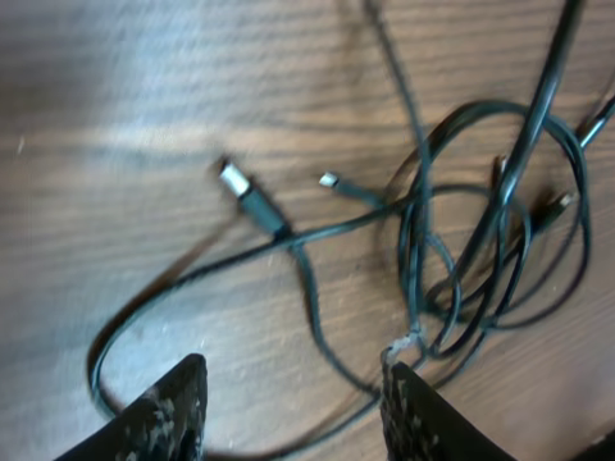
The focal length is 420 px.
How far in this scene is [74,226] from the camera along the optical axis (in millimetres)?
147

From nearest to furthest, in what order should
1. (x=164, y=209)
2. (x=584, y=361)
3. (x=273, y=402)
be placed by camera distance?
(x=164, y=209) → (x=273, y=402) → (x=584, y=361)

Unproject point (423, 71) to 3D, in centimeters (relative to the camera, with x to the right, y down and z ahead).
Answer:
(5.5, -7.6, 20.0)

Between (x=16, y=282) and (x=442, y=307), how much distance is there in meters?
0.222

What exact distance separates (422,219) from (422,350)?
0.297 feet

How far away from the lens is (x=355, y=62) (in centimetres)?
18.1

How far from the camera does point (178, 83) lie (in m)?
0.150

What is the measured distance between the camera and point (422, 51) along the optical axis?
19.6cm

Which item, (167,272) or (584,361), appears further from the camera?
(584,361)

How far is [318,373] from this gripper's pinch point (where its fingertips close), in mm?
138

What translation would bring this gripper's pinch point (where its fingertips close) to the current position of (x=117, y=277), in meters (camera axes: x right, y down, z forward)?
(-0.071, -0.016, 0.065)

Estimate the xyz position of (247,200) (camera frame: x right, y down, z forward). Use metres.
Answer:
(-0.025, -0.013, 0.175)

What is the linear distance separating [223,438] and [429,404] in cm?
16.9

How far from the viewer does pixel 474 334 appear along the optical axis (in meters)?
0.285

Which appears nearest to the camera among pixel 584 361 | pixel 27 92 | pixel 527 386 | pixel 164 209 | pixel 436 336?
pixel 27 92

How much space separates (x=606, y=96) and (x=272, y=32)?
0.241m

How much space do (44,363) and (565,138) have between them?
307 mm

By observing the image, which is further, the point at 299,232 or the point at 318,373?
the point at 318,373

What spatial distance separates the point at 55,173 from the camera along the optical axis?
14.0 centimetres

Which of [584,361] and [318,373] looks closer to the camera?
[318,373]

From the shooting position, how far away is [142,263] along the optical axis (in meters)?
0.163

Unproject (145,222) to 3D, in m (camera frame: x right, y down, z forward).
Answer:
(-0.062, -0.003, 0.159)

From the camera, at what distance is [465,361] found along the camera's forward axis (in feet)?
0.952

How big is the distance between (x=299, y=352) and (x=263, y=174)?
0.096 metres

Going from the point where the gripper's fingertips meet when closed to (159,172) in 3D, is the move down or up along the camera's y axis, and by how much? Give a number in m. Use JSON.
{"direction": "up", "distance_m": 0.056}

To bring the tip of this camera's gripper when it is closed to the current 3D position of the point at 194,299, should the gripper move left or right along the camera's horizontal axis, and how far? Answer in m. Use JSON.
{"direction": "left", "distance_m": 0.046}

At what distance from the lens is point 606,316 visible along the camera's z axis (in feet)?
1.225
